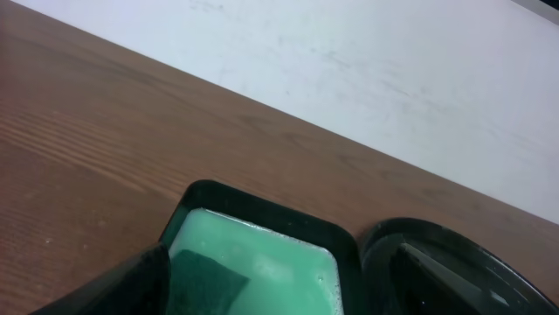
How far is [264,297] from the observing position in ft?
0.829

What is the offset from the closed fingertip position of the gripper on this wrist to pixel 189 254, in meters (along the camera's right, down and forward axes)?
(-0.081, 0.052, 0.158)

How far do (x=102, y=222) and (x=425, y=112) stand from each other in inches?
23.25

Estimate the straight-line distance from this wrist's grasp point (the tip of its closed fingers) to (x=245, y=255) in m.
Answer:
0.197

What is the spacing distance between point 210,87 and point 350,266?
1.389ft

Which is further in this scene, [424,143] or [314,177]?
[424,143]

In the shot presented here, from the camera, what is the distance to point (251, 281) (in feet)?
0.850

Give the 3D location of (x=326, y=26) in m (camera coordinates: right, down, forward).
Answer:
(0.082, -0.240, 0.518)

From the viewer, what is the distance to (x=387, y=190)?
20.05 inches

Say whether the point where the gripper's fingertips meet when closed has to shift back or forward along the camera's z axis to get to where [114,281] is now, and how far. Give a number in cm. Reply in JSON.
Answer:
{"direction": "back", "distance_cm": 2.9}

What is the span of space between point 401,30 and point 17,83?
591 mm

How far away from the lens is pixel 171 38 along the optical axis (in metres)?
0.544

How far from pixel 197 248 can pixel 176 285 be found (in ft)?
0.151

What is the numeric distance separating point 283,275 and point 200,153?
197 mm

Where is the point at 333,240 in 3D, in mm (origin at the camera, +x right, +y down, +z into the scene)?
(57, 90, 312)

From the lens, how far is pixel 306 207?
38.3 centimetres

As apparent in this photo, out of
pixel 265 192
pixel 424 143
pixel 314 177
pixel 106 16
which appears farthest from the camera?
pixel 424 143

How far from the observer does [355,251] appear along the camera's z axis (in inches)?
11.89

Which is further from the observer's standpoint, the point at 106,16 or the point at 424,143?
the point at 424,143

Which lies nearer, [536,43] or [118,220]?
[118,220]

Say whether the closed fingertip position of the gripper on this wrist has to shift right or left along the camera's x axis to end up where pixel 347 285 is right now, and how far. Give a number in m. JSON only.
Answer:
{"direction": "right", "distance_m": 0.069}

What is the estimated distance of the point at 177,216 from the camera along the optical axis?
0.916 feet

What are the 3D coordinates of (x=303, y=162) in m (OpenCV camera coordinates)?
(0.037, 0.008, 0.473)

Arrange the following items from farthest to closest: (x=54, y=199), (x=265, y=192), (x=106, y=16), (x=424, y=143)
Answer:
(x=424, y=143) > (x=106, y=16) > (x=265, y=192) > (x=54, y=199)

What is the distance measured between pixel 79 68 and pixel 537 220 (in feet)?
3.325

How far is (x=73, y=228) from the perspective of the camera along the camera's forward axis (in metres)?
0.239

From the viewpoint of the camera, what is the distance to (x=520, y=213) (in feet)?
2.211
